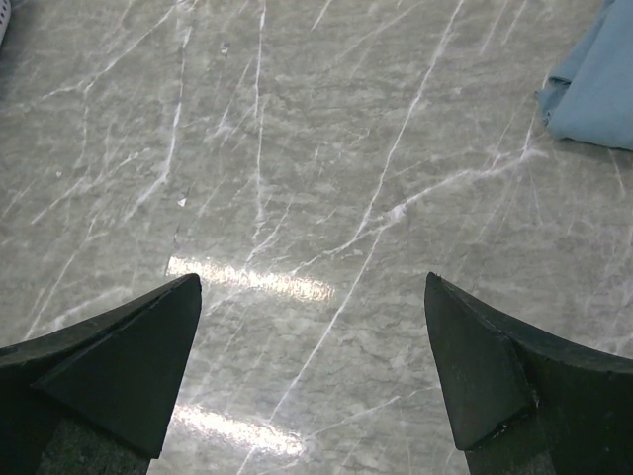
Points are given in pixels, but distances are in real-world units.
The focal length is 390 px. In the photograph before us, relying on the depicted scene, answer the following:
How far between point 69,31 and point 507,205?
60.4 cm

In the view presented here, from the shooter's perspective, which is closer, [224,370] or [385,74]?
[224,370]

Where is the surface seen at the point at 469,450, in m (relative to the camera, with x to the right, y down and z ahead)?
(0.039, 0.058, 0.103)

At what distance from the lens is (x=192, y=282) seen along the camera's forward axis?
0.140m

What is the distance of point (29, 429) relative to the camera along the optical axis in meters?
0.065

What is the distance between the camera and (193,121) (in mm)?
452

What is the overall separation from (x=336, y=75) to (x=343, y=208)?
0.511 ft

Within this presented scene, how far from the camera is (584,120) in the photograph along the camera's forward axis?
0.328m

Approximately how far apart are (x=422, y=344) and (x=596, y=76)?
274mm

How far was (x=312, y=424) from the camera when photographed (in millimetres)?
346

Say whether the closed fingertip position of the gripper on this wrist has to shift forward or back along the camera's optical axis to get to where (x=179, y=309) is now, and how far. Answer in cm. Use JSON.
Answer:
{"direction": "back", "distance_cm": 2.2}

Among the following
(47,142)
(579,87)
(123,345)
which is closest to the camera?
(123,345)

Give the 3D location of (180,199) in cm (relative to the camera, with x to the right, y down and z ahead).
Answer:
(-15.9, -4.0, 42.9)

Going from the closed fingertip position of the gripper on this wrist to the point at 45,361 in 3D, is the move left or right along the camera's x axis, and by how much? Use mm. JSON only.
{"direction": "left", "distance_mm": 45}

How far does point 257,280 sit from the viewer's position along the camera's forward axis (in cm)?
38.9

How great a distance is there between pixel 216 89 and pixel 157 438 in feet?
1.388

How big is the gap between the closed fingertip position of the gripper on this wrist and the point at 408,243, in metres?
0.237

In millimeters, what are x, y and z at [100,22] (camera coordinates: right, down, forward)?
(-305, -290, 522)

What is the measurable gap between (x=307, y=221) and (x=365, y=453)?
218 mm

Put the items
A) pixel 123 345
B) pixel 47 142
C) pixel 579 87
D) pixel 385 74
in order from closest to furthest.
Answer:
pixel 123 345
pixel 579 87
pixel 385 74
pixel 47 142

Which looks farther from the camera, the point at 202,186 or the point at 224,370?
the point at 202,186

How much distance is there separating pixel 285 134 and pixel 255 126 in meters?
0.037

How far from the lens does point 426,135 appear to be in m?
0.394

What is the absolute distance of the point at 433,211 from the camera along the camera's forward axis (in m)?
0.373

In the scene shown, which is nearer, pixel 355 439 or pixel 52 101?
pixel 355 439

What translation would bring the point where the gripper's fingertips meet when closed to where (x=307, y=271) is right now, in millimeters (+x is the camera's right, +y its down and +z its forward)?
(-12, 17, 232)

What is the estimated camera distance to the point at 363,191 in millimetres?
391
